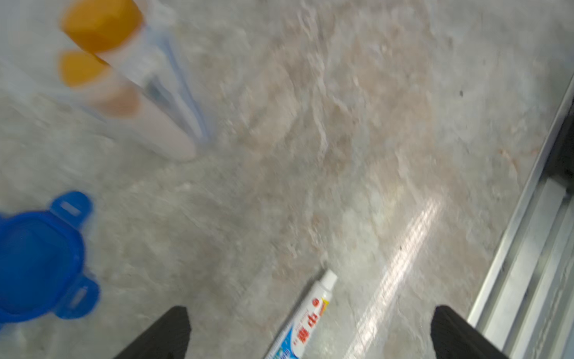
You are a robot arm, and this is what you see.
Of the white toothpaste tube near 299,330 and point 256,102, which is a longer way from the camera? point 256,102
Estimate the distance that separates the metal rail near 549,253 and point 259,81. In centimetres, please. roughly 33.8 centimetres
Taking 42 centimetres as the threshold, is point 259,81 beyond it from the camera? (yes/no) no
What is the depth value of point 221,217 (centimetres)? roughly 25.6 centimetres
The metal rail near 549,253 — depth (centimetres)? roughly 23.7 centimetres
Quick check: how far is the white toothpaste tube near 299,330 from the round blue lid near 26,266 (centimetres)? roughly 24.0 centimetres
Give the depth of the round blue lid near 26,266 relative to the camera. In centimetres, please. roughly 25.0 centimetres
